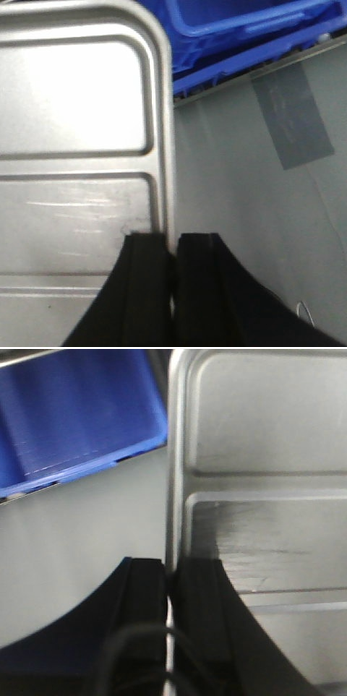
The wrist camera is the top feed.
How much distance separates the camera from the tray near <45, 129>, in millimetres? 142 millimetres
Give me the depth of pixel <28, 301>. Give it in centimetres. 16.1 centimetres
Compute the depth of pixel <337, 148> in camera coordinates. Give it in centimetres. 95.9 centimetres
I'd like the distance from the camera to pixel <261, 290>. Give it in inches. 3.3 inches
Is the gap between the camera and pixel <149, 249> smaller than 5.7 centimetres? no
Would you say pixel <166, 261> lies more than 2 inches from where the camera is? yes
